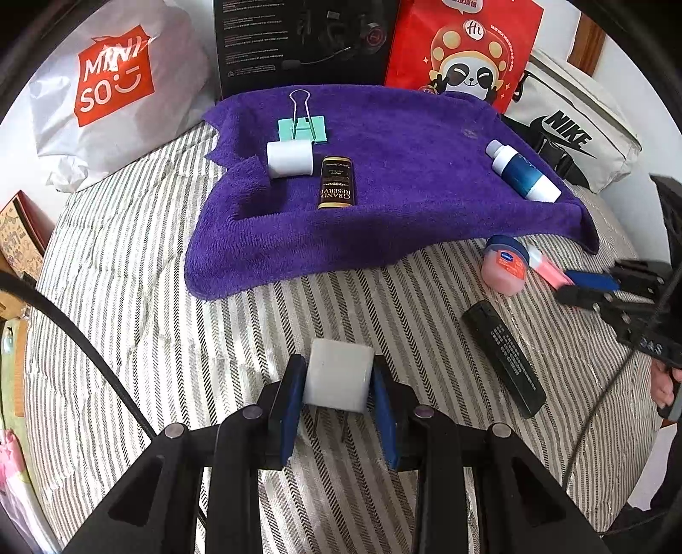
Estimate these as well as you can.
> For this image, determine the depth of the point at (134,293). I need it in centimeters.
13.5
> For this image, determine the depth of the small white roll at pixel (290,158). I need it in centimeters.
16.0
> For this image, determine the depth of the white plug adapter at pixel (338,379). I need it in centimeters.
10.2
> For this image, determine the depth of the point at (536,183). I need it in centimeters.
18.0
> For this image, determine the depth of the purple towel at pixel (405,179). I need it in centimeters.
19.2
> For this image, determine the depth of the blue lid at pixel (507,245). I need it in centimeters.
14.9
